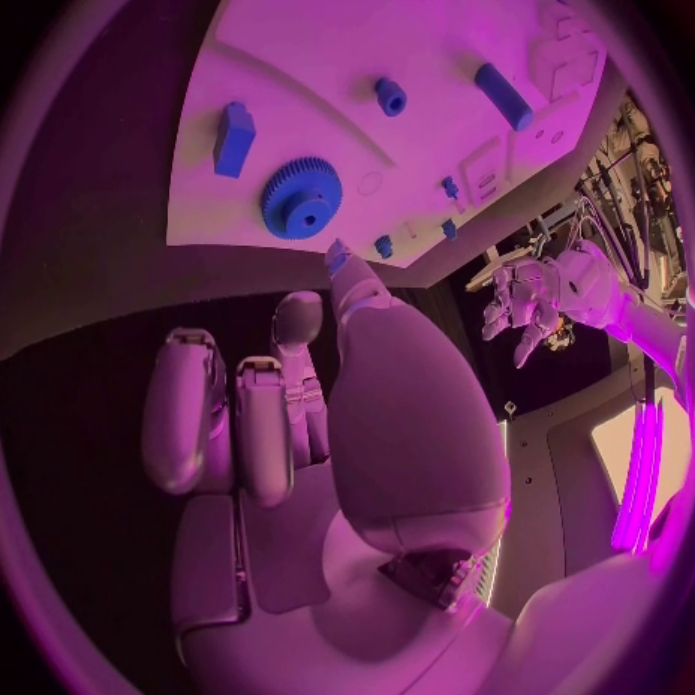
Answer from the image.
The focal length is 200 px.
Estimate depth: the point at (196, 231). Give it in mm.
110
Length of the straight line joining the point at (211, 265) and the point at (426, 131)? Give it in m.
0.197
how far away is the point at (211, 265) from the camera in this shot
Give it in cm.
14.8
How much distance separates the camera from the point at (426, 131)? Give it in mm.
113
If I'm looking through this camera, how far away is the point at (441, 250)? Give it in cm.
39.8
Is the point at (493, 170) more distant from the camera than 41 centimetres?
No
